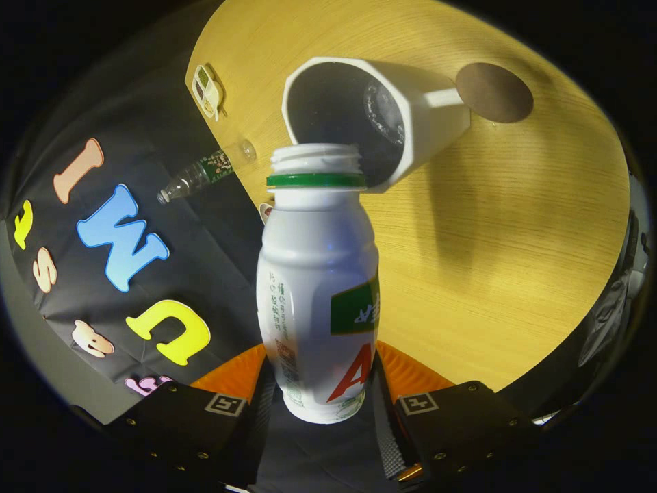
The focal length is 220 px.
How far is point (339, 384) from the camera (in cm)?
9.1
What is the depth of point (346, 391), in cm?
9.5
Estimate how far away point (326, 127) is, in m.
0.125
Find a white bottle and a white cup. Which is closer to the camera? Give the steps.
White bottle: at (318, 296), depth ≈ 7.6 cm
White cup: at (312, 103), depth ≈ 10.7 cm
Compare the depths: 7.6 < 10.7
Closer to the camera: white bottle
